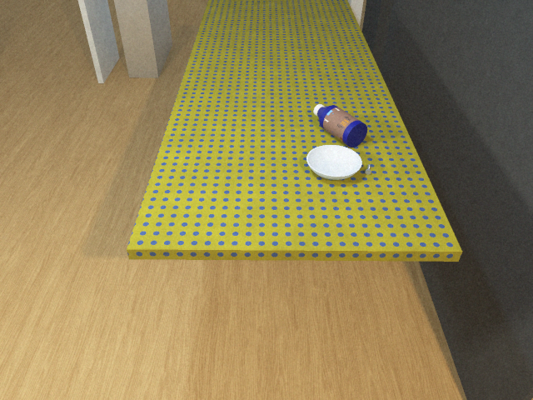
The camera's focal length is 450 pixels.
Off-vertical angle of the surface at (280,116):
90 deg
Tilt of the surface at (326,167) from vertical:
90 deg
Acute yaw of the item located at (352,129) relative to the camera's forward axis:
34 deg
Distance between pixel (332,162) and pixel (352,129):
8.9 cm
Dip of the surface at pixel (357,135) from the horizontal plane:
90 deg
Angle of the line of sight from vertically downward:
50 deg
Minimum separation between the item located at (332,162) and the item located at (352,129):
2.9 cm
